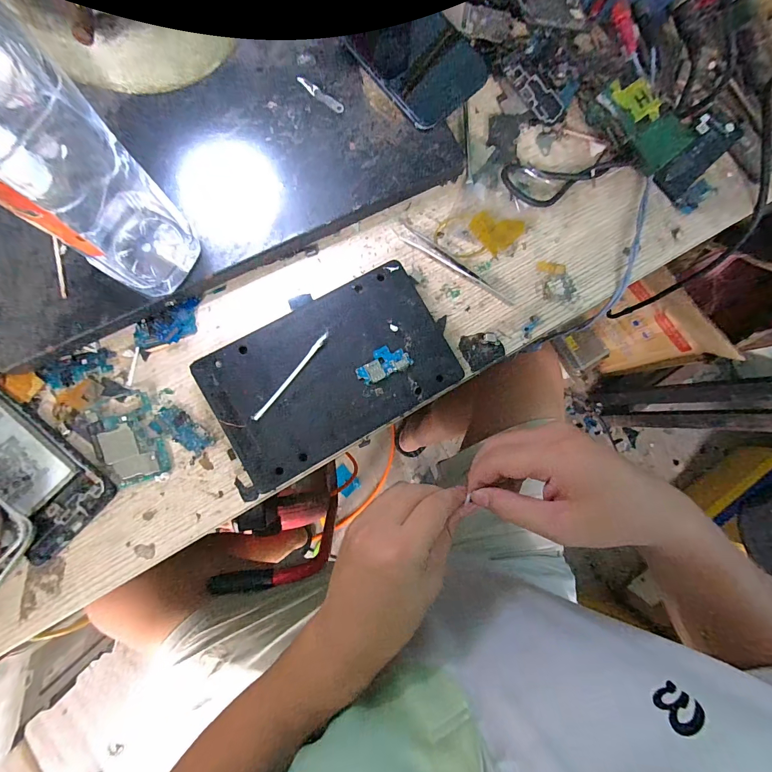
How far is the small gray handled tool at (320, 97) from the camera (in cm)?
28.8
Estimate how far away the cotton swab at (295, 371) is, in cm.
27.1
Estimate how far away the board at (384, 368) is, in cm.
28.0
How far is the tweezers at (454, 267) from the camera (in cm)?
30.8
